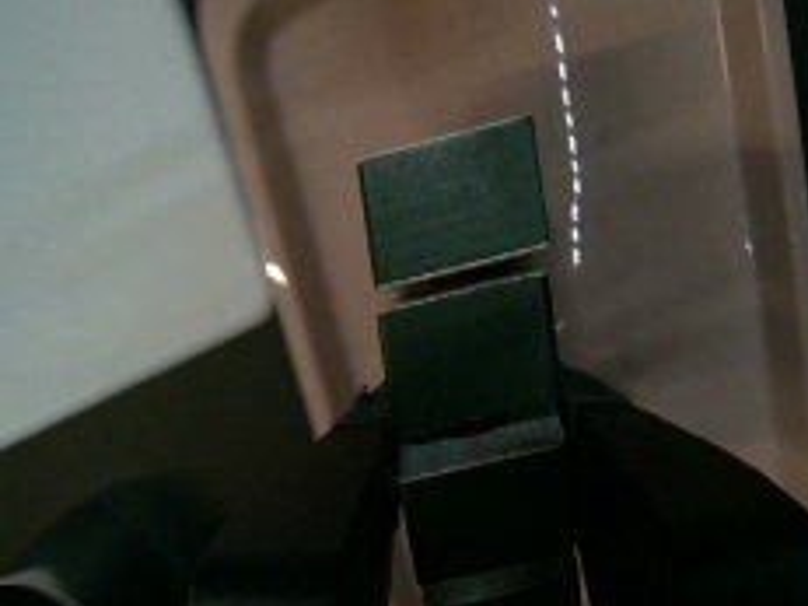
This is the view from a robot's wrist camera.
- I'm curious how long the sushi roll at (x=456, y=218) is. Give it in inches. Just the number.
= 1.3
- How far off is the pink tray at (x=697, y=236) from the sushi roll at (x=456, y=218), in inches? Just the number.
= 4.2
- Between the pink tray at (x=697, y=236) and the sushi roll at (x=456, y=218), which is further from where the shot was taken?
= pink tray
